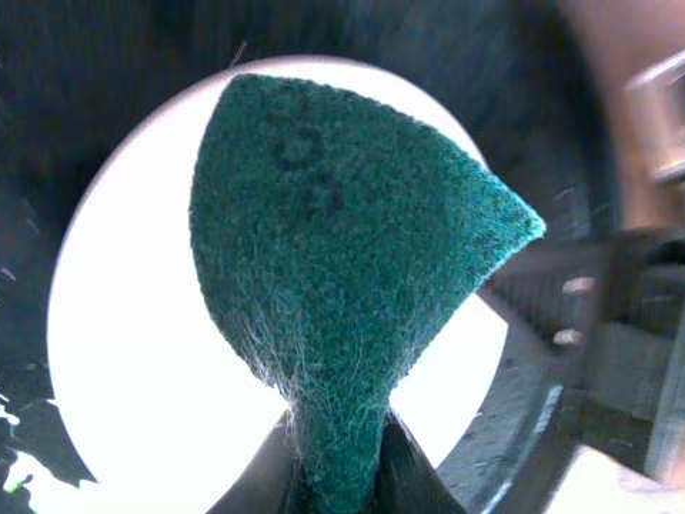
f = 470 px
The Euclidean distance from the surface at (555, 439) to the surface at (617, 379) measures 0.149m.
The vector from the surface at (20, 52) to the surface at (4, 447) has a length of 0.123m.
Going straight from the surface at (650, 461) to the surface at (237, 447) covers 0.145m.
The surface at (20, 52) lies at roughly 0.135m from the camera.
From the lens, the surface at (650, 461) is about 0.139m away.
